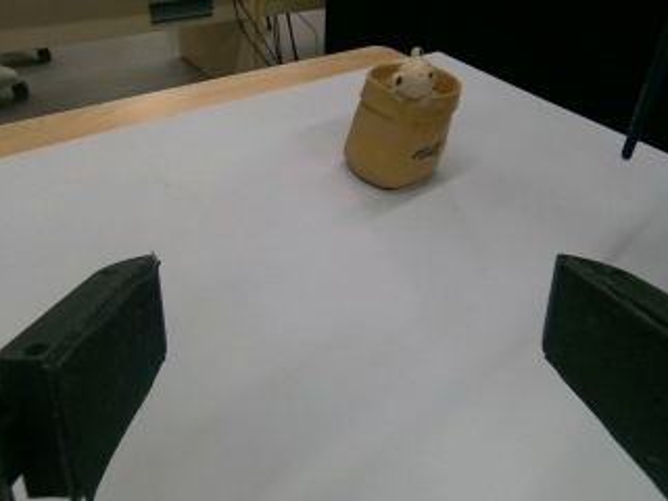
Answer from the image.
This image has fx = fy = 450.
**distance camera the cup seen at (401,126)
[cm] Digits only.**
33.3

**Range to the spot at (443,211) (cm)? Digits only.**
35.8

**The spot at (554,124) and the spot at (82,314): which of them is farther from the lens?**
spot at (554,124)

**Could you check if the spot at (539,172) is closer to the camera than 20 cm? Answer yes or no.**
no

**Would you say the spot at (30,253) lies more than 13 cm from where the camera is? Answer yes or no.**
yes

